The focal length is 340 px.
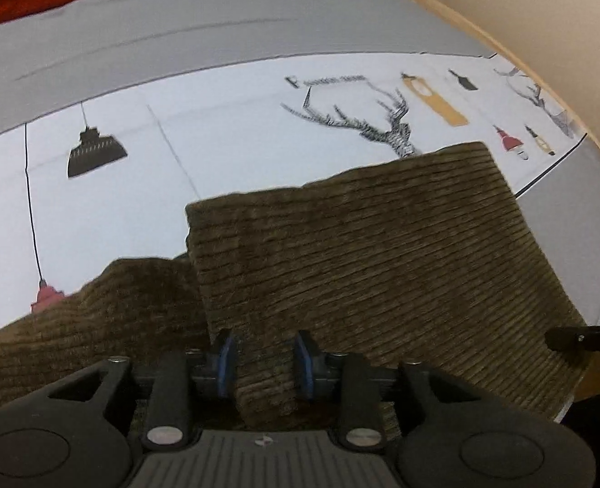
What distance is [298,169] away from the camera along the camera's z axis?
304 mm

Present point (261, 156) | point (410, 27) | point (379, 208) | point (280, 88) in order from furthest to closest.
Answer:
1. point (410, 27)
2. point (280, 88)
3. point (261, 156)
4. point (379, 208)

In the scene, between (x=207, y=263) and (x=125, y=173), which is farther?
(x=125, y=173)

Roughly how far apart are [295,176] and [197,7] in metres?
0.431

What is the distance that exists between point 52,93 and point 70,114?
0.068 meters

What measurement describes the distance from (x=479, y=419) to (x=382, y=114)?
394 millimetres

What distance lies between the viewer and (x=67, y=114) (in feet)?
0.907

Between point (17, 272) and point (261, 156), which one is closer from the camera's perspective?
point (17, 272)

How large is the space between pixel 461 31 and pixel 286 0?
58.3cm

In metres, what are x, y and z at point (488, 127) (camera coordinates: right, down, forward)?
(0.316, -0.193, 0.474)

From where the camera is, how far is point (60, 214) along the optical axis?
219mm

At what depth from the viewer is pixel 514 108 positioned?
1.879 ft

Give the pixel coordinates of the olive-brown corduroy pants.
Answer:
(366,261)

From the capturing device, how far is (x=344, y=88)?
406 mm

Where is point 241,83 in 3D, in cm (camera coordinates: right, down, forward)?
(-6.4, -18.9, 36.0)

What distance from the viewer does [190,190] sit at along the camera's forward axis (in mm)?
261

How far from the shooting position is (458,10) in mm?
1073

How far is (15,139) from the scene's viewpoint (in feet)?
0.801
